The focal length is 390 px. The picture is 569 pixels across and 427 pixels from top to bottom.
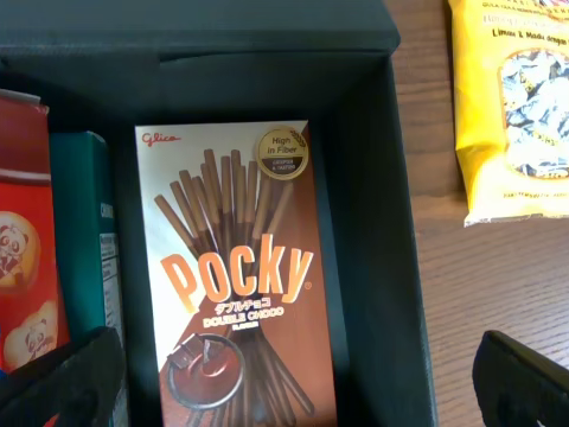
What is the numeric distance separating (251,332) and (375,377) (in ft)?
0.195

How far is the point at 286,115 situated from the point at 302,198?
0.039 meters

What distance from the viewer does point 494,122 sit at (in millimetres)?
204

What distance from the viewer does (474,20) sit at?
0.678 feet

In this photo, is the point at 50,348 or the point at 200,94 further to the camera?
the point at 200,94

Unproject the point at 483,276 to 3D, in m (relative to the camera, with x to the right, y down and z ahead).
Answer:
(0.121, 0.039, 0.229)

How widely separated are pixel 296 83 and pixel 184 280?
92 mm

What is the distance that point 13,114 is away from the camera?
105 millimetres

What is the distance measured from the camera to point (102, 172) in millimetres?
152

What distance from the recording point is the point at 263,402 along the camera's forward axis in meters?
0.169

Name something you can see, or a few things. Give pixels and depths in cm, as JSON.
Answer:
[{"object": "small teal carton", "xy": [80, 237], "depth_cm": 14.1}, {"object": "brown Pocky box", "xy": [234, 280], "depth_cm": 16.7}, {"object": "container", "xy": [370, 178], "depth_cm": 15.1}]

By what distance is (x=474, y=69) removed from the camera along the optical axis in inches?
8.16

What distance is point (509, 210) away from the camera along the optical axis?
216 millimetres

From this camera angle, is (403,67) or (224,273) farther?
(403,67)

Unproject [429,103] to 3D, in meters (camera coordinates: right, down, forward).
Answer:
(0.086, -0.065, 0.225)

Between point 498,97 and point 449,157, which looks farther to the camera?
point 449,157

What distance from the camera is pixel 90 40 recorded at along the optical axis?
4.28 inches

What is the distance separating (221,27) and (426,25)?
15.9cm
